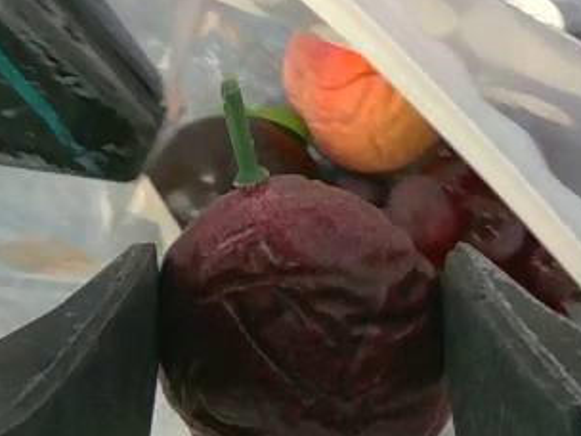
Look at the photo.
Operator: What's the 3D distance the orange-red fruit at [346, 104] to the dark maroon wrinkled fruit at [304, 327]?
Robot: I'd say 0.154 meters.
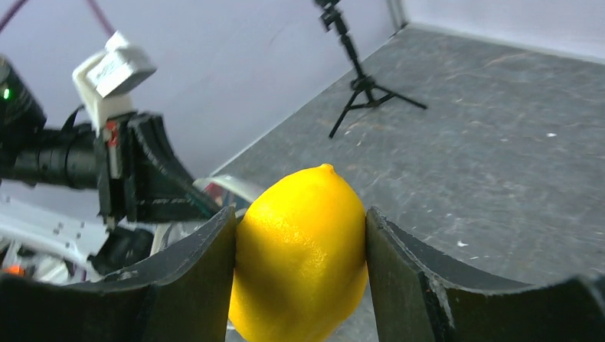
Operator: What's the 3D distance point [328, 142] to the lemon at [300, 255]?
Robot: I'd say 0.545 meters.
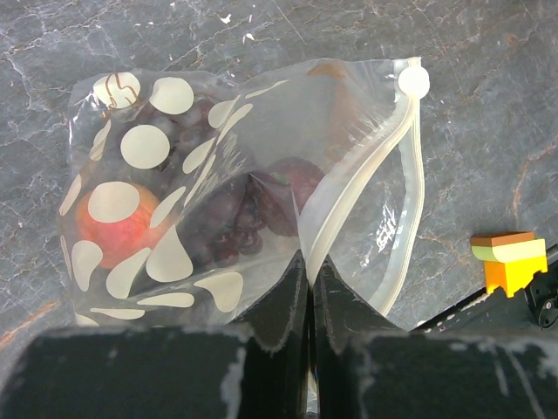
Operator: What's the 3D distance point [159, 278] to the red-orange fruit at [115, 230]?
Robot: I'd say 0.048 meters.
